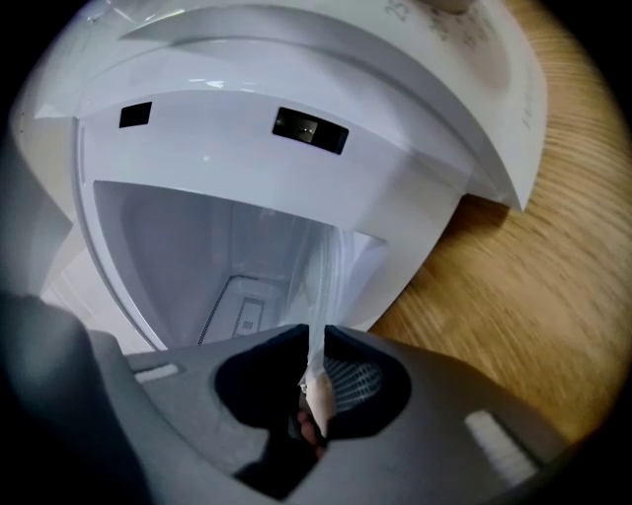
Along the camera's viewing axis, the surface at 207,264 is 28.4 centimeters out.
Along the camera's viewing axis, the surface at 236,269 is 38.7 centimeters out.
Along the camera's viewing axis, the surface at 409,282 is 10.9 centimeters out.
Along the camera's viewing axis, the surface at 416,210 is 6.2 centimeters out.
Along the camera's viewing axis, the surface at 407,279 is 8.6 centimeters out.
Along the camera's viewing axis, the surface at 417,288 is 10.0 centimeters out.
